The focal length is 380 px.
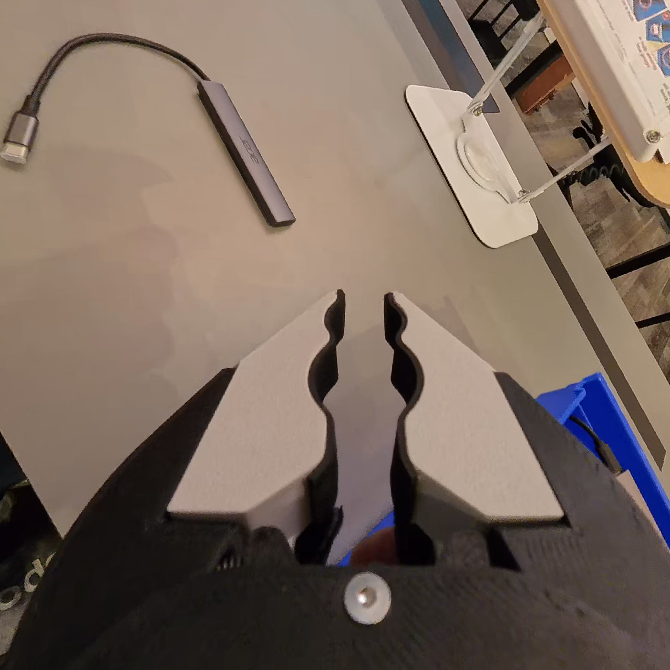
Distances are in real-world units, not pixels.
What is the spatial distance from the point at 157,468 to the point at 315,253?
0.843ft

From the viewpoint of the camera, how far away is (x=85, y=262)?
0.227m

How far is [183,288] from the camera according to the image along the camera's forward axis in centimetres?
25.0

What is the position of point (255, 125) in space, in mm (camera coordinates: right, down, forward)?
(-64, -173, 323)

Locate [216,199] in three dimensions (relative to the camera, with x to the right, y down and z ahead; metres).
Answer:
(-0.083, -0.097, 0.282)

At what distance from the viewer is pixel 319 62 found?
1.292 feet

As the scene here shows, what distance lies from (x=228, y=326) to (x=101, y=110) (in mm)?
161

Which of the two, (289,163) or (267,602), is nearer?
(267,602)

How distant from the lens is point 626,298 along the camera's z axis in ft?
8.007

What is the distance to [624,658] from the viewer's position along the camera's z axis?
4.2cm

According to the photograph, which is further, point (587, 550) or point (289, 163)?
point (289, 163)

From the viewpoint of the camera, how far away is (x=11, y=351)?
0.651ft

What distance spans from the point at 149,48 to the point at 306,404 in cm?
33.3

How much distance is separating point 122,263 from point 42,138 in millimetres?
84

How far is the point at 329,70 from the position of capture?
1.306 ft

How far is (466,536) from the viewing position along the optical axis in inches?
2.31

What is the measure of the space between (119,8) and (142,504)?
36.8cm

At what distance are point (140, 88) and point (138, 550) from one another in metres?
0.317

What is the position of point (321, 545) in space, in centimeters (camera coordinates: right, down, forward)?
(-0.7, 12.8, 23.7)

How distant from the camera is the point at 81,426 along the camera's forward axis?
202mm
